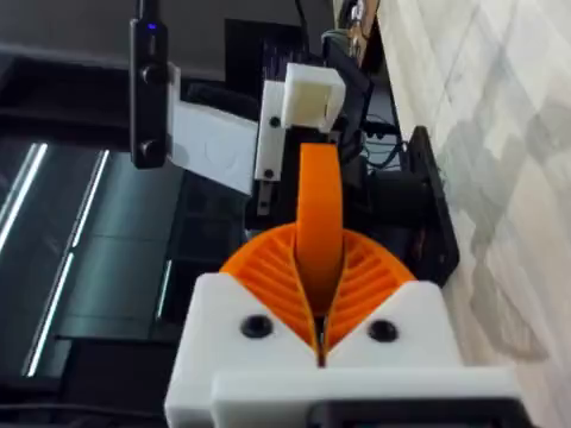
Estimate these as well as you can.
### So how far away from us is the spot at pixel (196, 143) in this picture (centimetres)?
That's 36.7 cm.

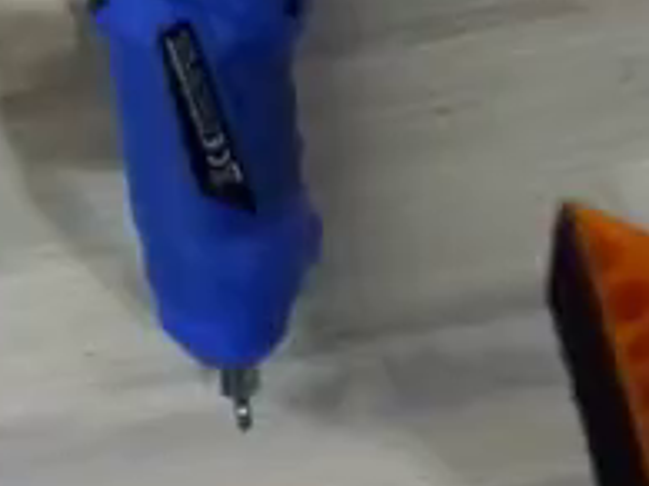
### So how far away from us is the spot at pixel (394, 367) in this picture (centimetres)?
That's 37.4 cm.

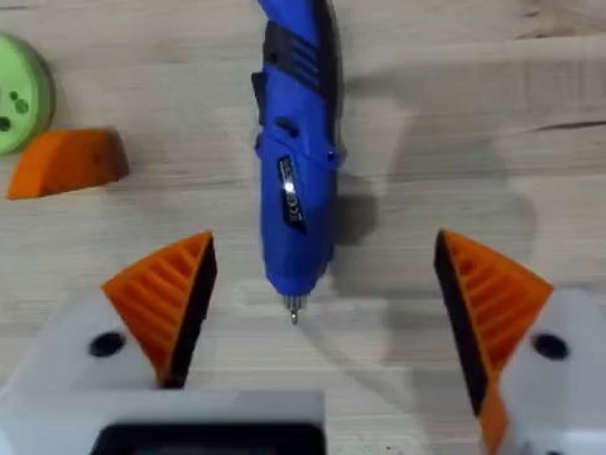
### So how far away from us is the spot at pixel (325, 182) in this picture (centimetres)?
That's 30.1 cm.

